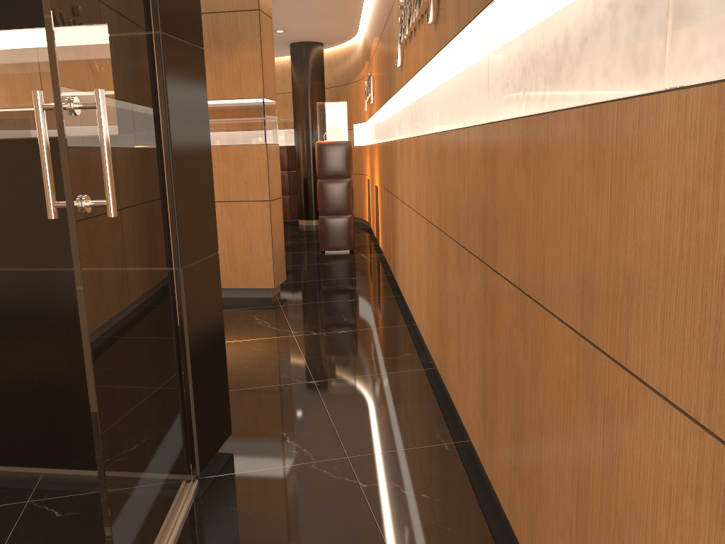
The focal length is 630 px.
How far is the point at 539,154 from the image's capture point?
1.68m

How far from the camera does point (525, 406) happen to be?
74.9 inches

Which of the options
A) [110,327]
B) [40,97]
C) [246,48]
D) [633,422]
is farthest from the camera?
[246,48]

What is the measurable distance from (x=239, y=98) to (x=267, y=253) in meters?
1.43

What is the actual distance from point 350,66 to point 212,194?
9505 mm

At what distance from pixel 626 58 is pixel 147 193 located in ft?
5.14

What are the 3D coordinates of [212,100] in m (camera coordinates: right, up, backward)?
(-1.36, 1.55, -5.70)

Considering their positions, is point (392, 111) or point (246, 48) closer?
point (246, 48)

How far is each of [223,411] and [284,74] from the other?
447 inches

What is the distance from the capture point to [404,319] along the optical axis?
5.12 m

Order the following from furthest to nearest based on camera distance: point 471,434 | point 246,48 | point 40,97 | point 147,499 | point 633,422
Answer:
point 246,48 → point 471,434 → point 147,499 → point 40,97 → point 633,422

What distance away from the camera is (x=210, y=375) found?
2742 millimetres

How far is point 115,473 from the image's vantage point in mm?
1748

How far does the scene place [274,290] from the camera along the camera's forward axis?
612 cm

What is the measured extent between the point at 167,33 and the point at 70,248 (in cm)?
92

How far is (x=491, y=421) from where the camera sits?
2.36m

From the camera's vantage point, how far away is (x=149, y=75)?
7.24 feet

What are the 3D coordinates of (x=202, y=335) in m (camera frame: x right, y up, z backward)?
(-0.68, -0.27, -2.65)

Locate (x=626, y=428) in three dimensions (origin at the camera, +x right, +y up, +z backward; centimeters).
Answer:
(52, -31, -123)

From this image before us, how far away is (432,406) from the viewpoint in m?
3.38

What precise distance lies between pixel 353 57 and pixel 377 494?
10.1 metres

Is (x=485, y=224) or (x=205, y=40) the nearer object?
(x=485, y=224)

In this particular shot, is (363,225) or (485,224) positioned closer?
(485,224)
